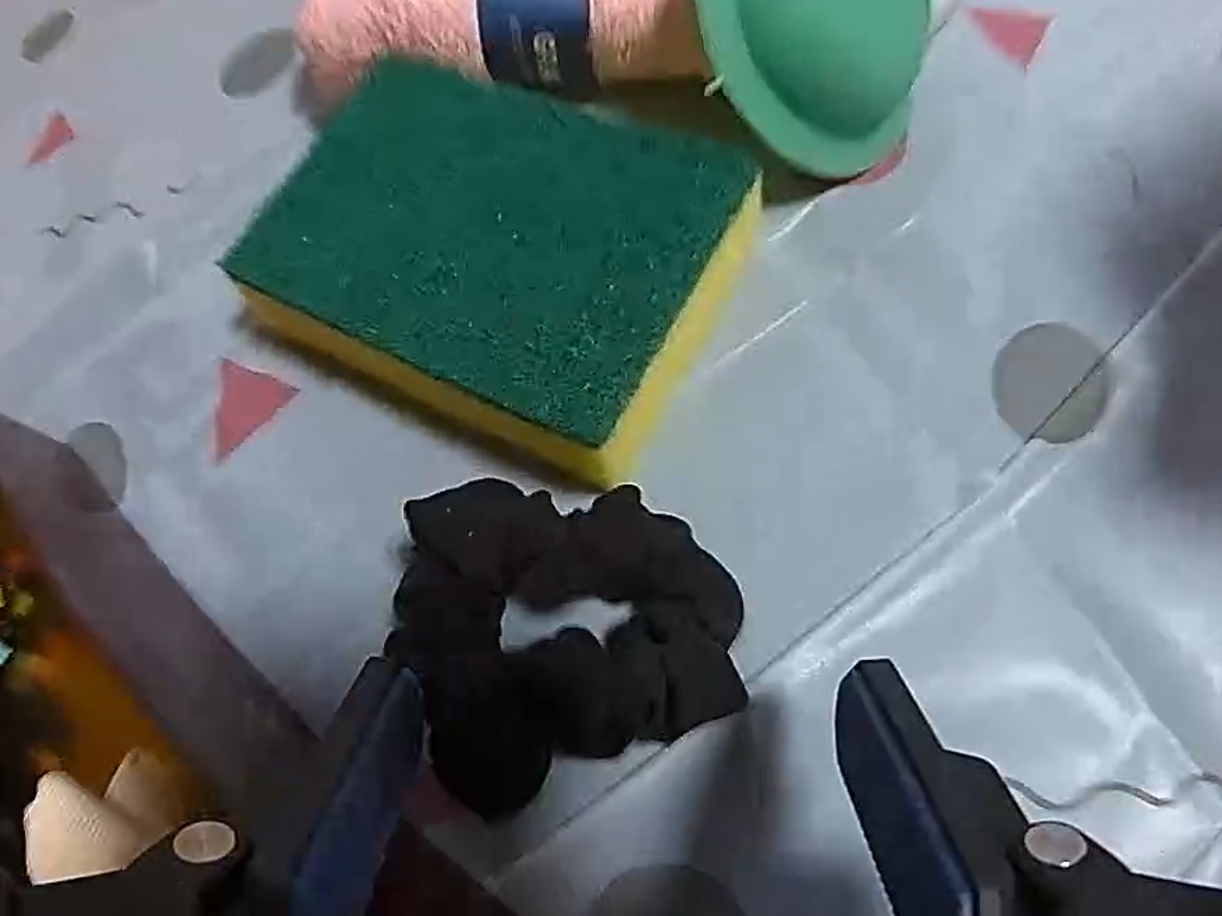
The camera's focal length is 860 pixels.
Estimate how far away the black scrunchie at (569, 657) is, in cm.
15.4
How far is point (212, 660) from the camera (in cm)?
15.8
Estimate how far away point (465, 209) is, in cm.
16.8
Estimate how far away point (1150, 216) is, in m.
0.174
